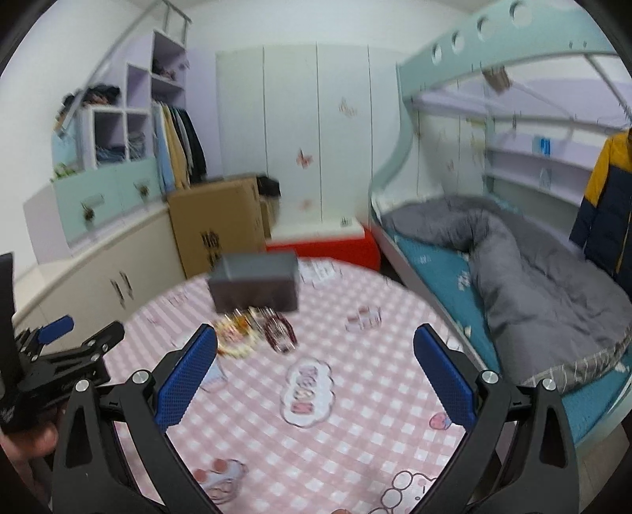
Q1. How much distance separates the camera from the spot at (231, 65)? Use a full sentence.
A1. The distance from the camera to the spot at (231, 65) comes out to 1.34 m.

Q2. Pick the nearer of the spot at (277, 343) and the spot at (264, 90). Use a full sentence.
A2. Between the spot at (264, 90) and the spot at (277, 343), the nearer to the camera turns out to be the spot at (277, 343).

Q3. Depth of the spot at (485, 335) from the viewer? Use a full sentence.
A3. The spot at (485, 335) lies at roughly 0.60 m from the camera.

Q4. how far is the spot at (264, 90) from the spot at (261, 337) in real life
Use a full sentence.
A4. The distance of the spot at (261, 337) from the spot at (264, 90) is about 1.77 m.

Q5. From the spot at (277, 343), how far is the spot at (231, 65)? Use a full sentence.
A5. The distance from the spot at (277, 343) to the spot at (231, 65) is 1.96 m.

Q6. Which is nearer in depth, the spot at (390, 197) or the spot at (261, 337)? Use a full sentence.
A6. Depth-wise, of the spot at (390, 197) and the spot at (261, 337), the nearer is the spot at (261, 337).

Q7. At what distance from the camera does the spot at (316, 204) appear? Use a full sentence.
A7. The spot at (316, 204) is at a depth of 1.86 m.

